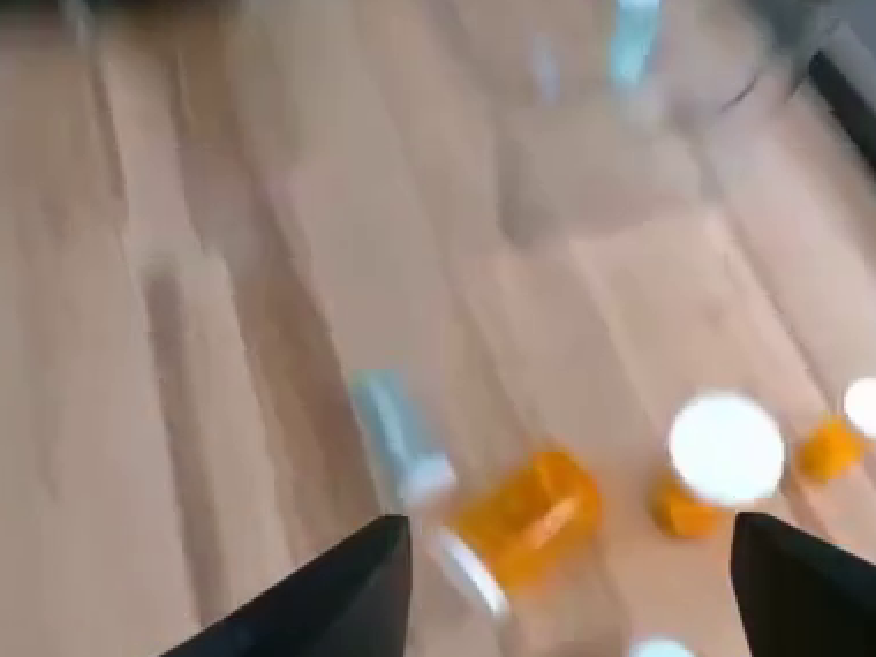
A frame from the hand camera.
Is the width of the orange bottle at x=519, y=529 too great for fingers that open to 2 centimeters?
[a] Yes
[b] No
=> a
To put the orange bottle where the white cap at x=729, y=450 is, should it go right or left in the photo?
[a] left
[b] right
=> b
From this view, does the white cap at x=729, y=450 appear wider than 3 centimeters?
[a] Yes
[b] No
=> a
